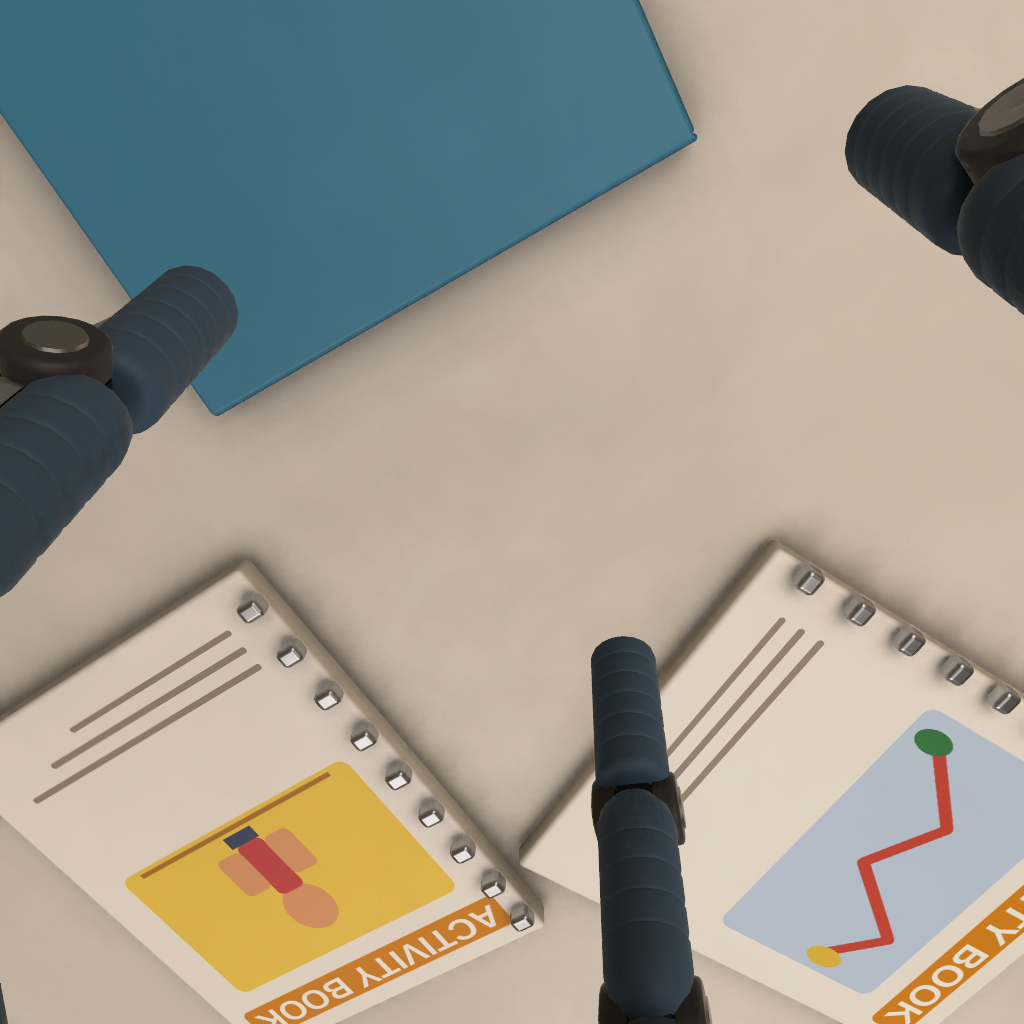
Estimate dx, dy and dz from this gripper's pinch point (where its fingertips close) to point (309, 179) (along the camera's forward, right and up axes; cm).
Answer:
(13.8, -8.4, 10.1)

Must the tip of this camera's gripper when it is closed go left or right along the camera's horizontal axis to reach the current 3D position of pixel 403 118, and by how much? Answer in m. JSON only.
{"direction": "left", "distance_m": 0.049}

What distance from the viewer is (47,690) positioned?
40.3 centimetres

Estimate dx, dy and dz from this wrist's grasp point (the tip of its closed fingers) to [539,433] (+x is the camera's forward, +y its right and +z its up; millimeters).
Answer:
(198, 2, 13)

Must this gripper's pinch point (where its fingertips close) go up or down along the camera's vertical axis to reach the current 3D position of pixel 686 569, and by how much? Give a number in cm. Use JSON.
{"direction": "down", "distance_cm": 4.9}

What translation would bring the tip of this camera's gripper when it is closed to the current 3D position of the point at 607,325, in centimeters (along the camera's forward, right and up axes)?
(18.0, 3.0, 5.6)

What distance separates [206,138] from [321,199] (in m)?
0.04

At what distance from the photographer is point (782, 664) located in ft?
1.27

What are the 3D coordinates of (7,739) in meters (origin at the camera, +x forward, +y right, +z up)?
(0.411, -0.252, -0.113)

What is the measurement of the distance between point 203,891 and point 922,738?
1.254 ft

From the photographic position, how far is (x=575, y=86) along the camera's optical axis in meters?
0.29

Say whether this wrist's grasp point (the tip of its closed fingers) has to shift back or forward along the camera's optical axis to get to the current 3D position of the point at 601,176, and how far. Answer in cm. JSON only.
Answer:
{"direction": "forward", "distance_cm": 13.6}

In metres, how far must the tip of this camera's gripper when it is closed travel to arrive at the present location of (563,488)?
0.21

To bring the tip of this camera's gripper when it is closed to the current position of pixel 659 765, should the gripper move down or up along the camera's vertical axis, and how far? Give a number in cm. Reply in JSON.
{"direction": "down", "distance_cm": 7.5}

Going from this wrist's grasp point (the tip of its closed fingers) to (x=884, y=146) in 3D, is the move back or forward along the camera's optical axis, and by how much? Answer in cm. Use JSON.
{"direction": "back", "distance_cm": 4.7}

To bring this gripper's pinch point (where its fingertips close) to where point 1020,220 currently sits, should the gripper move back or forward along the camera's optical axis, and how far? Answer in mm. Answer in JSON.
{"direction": "back", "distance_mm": 80}

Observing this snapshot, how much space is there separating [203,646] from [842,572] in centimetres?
30.2

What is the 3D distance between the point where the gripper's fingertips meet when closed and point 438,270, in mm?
169

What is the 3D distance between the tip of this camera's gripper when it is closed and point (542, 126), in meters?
0.17

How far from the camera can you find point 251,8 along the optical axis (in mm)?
283
